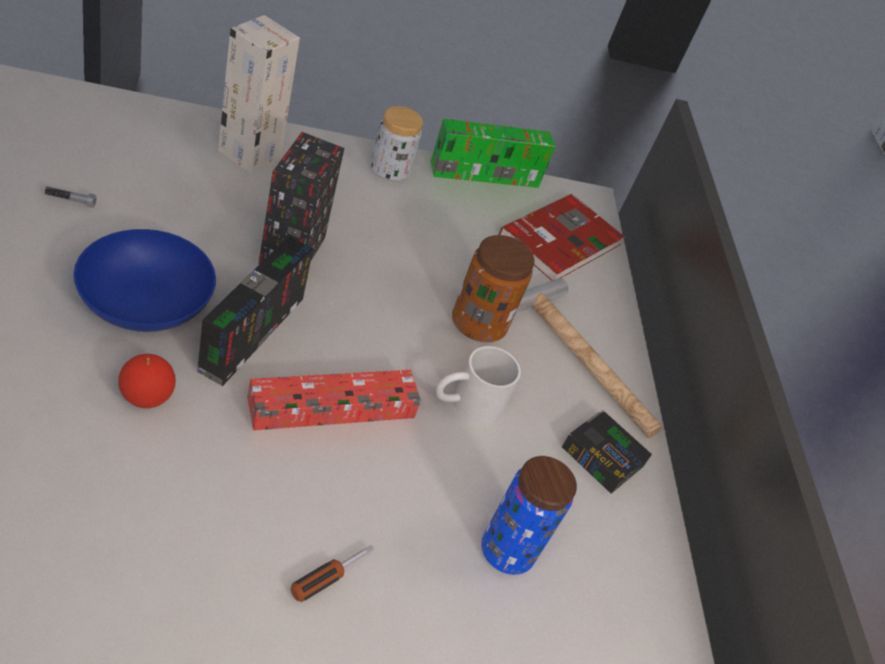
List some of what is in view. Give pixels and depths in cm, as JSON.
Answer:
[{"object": "box", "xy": [492, 153], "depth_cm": 151.6}, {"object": "jar", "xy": [529, 514], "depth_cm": 98.4}]

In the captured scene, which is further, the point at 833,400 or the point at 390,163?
the point at 833,400

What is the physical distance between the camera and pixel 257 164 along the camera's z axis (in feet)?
4.687

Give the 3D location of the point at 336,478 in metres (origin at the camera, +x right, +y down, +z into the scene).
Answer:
(-0.123, 0.170, 1.101)

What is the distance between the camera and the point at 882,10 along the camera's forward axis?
5060 mm

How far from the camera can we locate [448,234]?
4.746ft

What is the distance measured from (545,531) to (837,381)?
220.1cm

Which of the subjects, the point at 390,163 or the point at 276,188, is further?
the point at 390,163

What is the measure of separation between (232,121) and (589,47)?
2.864 meters

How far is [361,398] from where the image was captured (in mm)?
1142

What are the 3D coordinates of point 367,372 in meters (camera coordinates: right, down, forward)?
(-0.092, 0.049, 1.172)

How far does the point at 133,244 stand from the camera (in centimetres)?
122.9

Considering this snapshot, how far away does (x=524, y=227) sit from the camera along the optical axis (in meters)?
1.476

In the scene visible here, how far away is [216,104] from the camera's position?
306.6 cm

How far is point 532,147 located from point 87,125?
0.678 meters

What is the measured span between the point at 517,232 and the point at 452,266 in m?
0.133

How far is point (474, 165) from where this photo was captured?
152.9cm

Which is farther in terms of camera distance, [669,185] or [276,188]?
[669,185]
